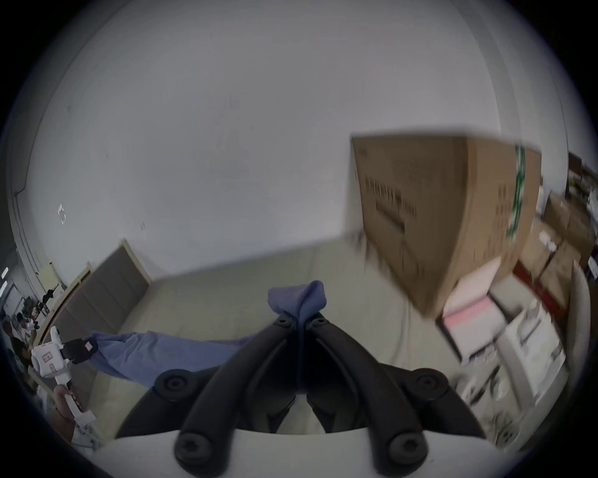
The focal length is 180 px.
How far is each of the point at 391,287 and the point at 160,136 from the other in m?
1.203

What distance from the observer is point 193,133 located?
626 mm

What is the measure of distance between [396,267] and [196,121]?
1.031 meters

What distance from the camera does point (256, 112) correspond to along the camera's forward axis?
2.030 ft

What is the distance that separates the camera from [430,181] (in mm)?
291

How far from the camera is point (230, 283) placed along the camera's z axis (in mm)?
760

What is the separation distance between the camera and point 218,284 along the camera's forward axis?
77.1 cm

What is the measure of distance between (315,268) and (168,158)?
0.888 m

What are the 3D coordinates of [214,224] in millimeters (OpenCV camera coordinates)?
(-441, -75, 851)

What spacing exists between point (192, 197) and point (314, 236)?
2.169ft

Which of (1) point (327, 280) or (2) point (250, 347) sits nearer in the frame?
(2) point (250, 347)

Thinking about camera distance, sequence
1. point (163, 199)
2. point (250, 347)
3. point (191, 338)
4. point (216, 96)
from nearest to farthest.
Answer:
point (250, 347) < point (191, 338) < point (216, 96) < point (163, 199)

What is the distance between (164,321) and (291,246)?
753 millimetres

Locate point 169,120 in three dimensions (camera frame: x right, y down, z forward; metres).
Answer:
(-0.618, -0.568, 0.570)

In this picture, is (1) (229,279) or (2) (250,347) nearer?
(2) (250,347)

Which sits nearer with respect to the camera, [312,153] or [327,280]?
[327,280]

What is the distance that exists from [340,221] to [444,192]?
63.6 cm

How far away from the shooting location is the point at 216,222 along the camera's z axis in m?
0.846

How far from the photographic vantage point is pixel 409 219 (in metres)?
0.423

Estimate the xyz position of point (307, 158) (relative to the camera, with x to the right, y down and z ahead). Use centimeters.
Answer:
(4.0, -35.9, 73.4)

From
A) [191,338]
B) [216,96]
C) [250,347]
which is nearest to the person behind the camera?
[250,347]

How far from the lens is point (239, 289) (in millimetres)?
710

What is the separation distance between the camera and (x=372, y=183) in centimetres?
61.9
